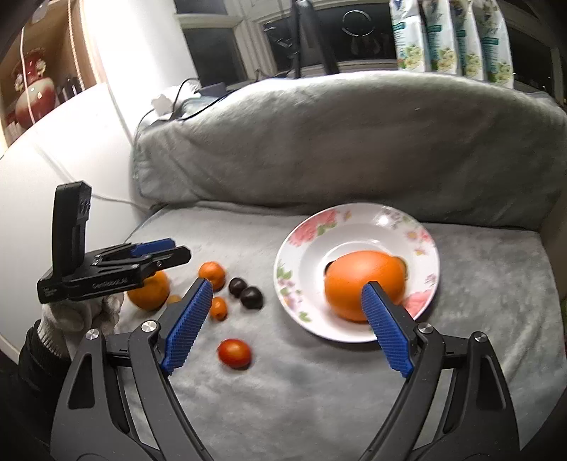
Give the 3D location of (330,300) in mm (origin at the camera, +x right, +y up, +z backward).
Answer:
(40, -68, -181)

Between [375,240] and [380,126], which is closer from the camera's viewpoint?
[380,126]

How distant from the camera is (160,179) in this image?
0.439 metres

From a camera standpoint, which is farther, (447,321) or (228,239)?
(228,239)

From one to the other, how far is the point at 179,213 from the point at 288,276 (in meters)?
0.343

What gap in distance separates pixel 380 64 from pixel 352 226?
0.820 meters

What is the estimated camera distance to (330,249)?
26.5 cm

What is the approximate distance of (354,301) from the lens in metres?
0.162

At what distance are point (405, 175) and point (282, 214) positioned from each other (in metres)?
0.200

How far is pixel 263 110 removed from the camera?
0.247 metres

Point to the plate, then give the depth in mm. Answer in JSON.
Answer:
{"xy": [354, 220], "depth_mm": 273}

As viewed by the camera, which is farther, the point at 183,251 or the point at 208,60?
the point at 208,60

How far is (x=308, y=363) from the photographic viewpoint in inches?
6.81

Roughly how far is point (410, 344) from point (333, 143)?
0.225m

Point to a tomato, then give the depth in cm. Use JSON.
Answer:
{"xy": [233, 353], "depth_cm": 17.7}

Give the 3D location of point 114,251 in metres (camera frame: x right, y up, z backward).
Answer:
(-0.200, -0.033, -0.198)

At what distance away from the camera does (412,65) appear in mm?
257

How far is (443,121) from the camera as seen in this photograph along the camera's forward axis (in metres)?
0.170

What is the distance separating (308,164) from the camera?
0.268 metres
